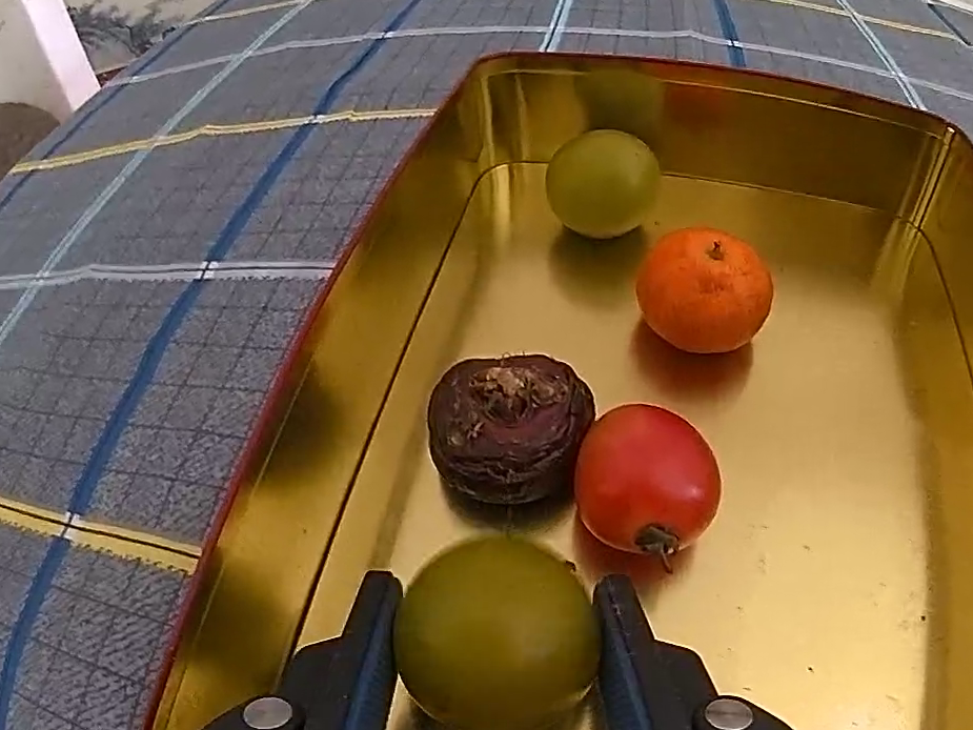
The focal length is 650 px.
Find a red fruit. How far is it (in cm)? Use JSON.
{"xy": [645, 486], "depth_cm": 12.8}
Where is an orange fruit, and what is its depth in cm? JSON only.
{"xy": [703, 286], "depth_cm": 15.9}
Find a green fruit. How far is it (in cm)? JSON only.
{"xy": [499, 637], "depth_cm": 9.6}
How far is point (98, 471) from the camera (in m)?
0.177
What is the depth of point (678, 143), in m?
0.213
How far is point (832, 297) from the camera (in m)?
0.188
